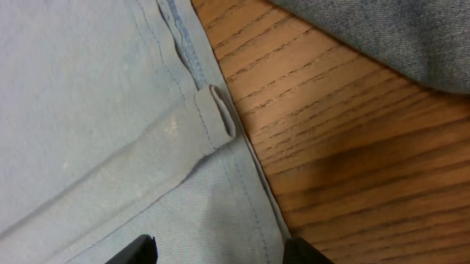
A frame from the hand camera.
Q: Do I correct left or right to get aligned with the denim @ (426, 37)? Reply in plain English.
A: Relative to the gripper, the denim @ (426, 37) is on the right.
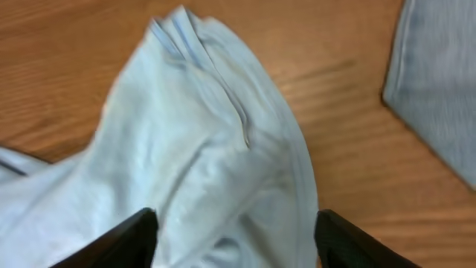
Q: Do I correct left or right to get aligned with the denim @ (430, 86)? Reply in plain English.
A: Relative to the gripper, the denim @ (430, 86) is on the right.
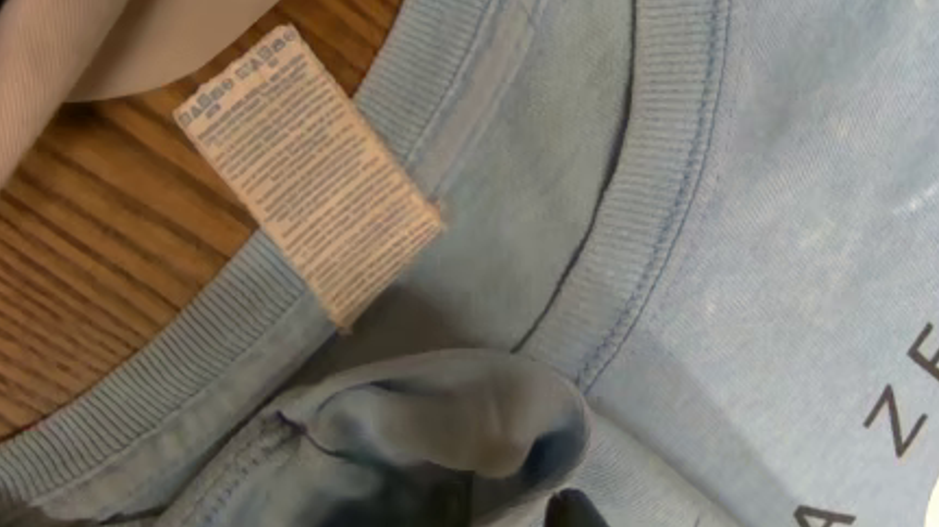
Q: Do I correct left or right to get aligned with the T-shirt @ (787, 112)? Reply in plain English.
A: Relative to the gripper, the T-shirt @ (787, 112) is on the right.
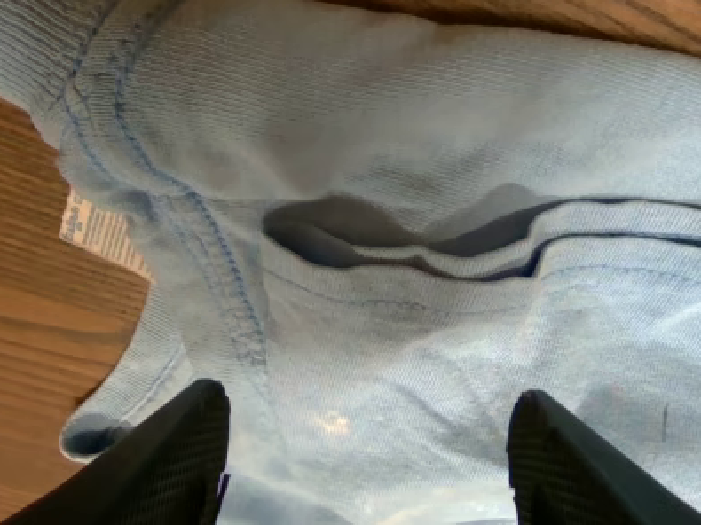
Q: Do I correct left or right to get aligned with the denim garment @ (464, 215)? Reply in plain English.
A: Relative to the gripper, the denim garment @ (464, 215) is on the right.
